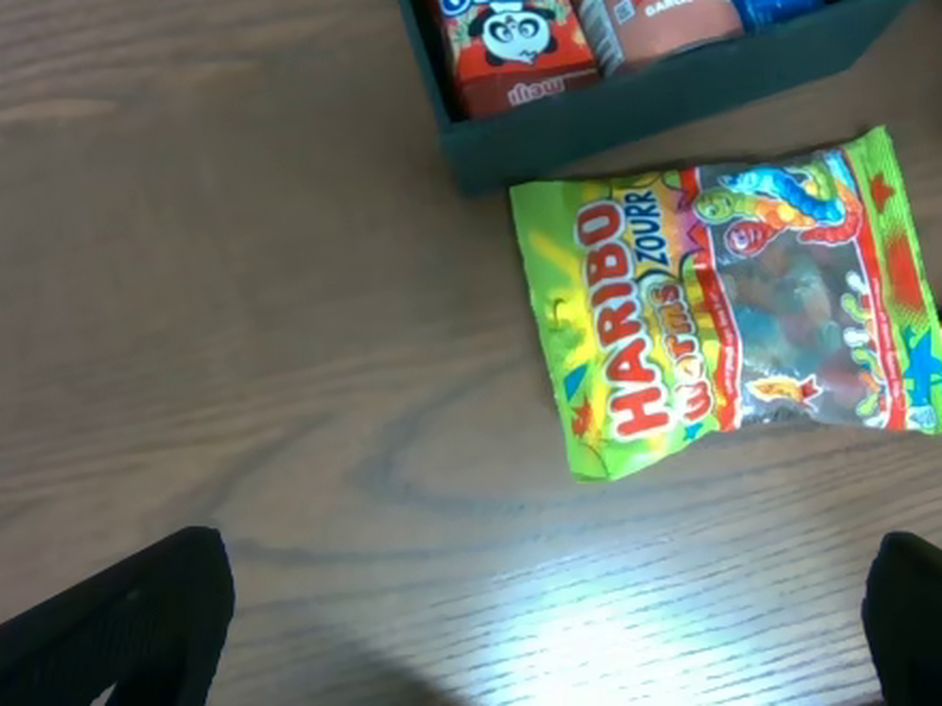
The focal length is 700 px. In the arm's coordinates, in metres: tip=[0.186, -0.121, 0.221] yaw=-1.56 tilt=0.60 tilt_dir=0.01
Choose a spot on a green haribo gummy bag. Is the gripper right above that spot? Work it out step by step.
Green haribo gummy bag: at (741, 300)
Going straight down, the gripper lands at: (538, 464)
Gap right in the picture ≈ 0.087 m
Gap up in the picture ≈ 0.073 m
Picture right, in the arm's axes = (cos(yaw), sin(yaw)) = (cos(-1.56), sin(-1.56)) = (0.011, -1.000)
Picture up, in the arm's axes = (-sin(yaw), cos(yaw)) = (1.000, 0.011)
Move = gap right × picture right + gap up × picture up = 0.087 × (0.011, -1.000) + 0.073 × (1.000, 0.011) = (0.074, -0.086) m
New position = tip + move = (0.186, -0.121) + (0.074, -0.086) = (0.260, -0.207) m
Length of the move = √(0.074² + (-0.086)²) = 0.113 m
Lined up (within 0.02 m)? 0.113 ≥ 0.02, so no
